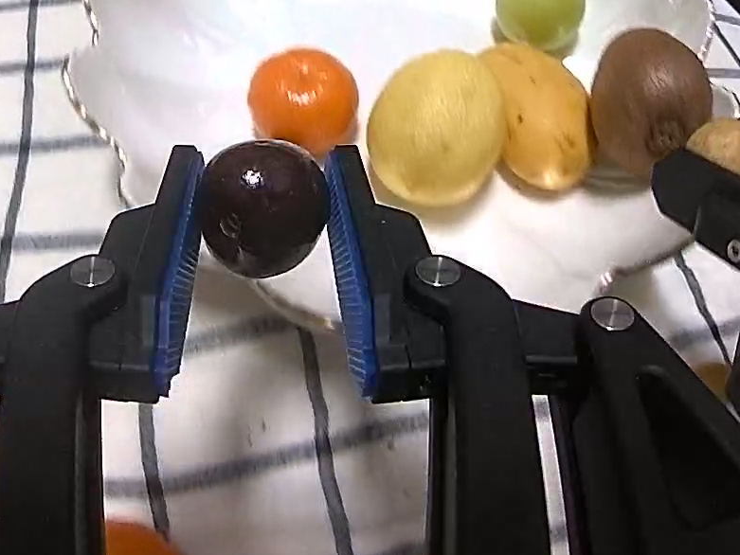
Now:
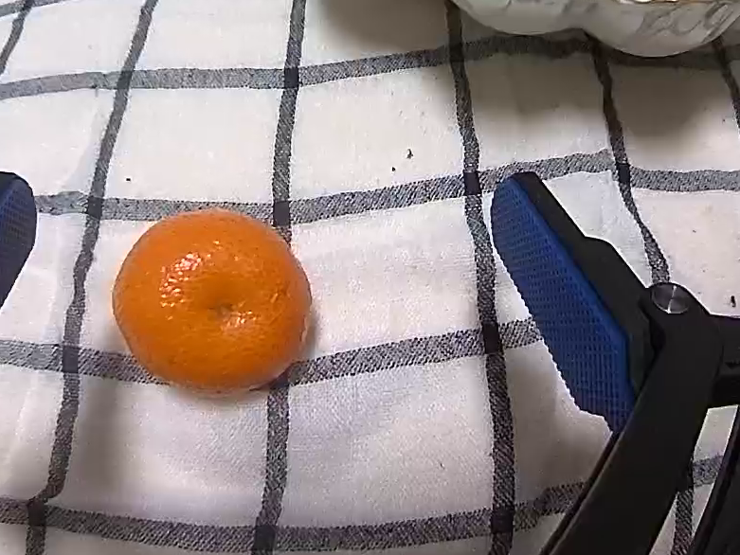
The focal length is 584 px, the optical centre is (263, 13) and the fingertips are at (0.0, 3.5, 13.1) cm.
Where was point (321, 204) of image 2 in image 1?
[188, 477]
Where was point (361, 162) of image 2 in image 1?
[220, 434]
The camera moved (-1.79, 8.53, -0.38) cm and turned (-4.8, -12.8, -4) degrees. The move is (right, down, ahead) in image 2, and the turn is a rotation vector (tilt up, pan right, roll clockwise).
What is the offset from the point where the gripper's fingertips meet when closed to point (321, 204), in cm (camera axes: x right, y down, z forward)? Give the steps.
Same point in image 1: (188, 477)
Lens distortion: too large to triangulate
Estimated depth ≈ 17.0 cm
Right of the camera ≈ 1.8 cm
Down from the camera ≈ 5.8 cm
Offset = (right, down, depth) - fingertips = (1.8, 5.8, 17.0) - (0.0, 3.5, 13.1) = (1.8, 2.3, 3.9) cm
Between the fingers? no
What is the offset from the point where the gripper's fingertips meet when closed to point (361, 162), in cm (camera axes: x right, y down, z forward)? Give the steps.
Same point in image 1: (220, 434)
Lens distortion: too large to triangulate
Estimated depth ≈ 17.8 cm
Right of the camera ≈ 3.1 cm
Down from the camera ≈ 4.7 cm
Offset = (right, down, depth) - fingertips = (3.1, 4.7, 17.8) - (0.0, 3.5, 13.1) = (3.1, 1.2, 4.7) cm
Between the fingers? no
